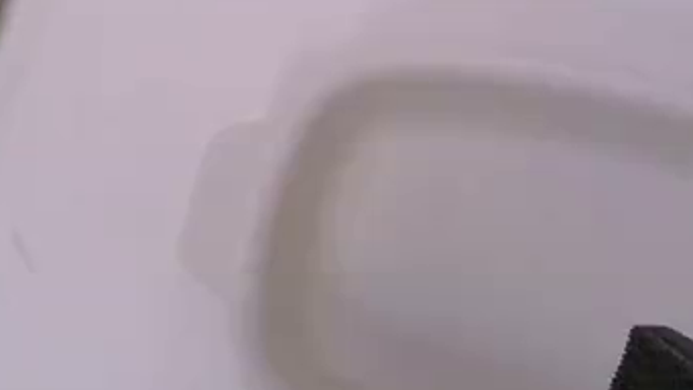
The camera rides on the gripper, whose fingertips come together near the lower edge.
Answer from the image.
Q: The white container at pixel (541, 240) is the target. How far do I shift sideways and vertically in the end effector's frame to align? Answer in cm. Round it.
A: The gripper should go 11 centimeters to the right and 11 centimeters down.
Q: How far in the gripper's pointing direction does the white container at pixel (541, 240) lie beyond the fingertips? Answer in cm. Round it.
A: Around 17 centimeters to go.
